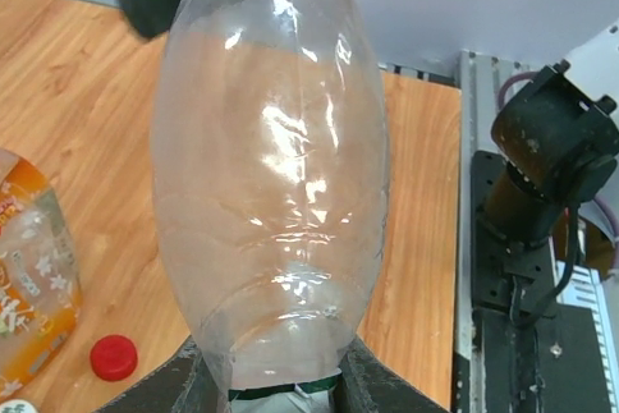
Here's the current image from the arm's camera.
the red cap width ... 32 millimeters
the red cap depth value ... 384 millimeters
